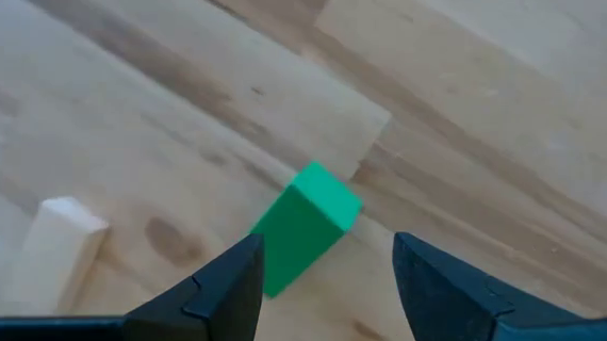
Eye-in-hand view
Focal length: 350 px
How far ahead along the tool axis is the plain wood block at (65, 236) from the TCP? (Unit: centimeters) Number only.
5.4
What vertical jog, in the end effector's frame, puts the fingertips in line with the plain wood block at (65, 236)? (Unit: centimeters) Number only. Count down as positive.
2.6
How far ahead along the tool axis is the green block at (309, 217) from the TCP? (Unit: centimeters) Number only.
3.1
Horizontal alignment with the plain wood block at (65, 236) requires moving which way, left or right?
left
